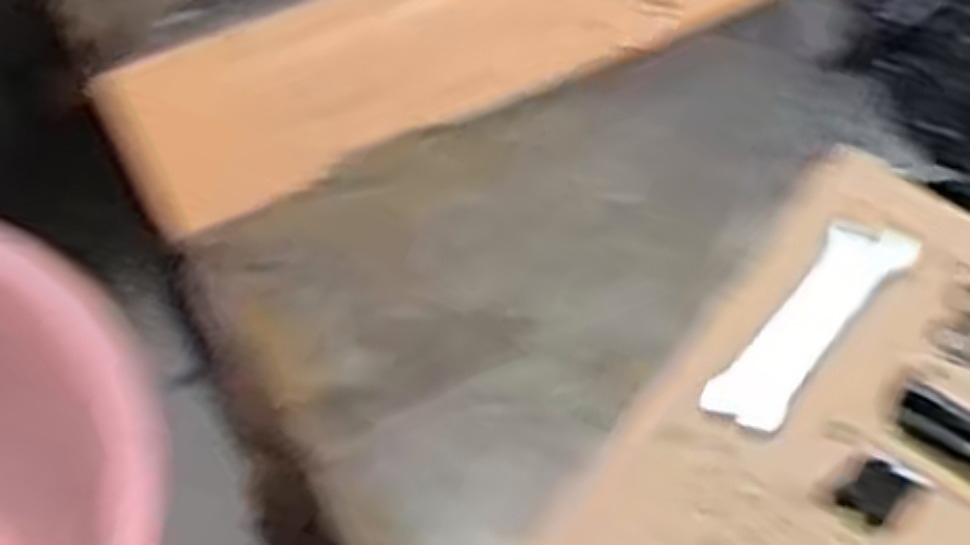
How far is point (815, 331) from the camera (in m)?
0.560
